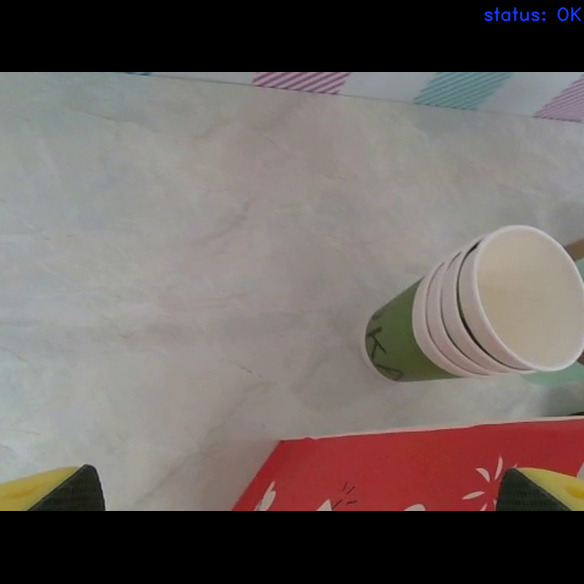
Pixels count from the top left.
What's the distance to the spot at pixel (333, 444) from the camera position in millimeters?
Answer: 274 mm.
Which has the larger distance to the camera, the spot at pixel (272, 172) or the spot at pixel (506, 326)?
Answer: The spot at pixel (272, 172).
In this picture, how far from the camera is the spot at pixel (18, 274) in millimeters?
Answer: 326 mm.
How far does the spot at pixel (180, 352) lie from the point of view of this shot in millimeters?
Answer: 349 mm.
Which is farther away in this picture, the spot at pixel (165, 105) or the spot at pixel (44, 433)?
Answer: The spot at pixel (165, 105).
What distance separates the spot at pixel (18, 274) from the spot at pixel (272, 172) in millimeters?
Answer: 215 mm.
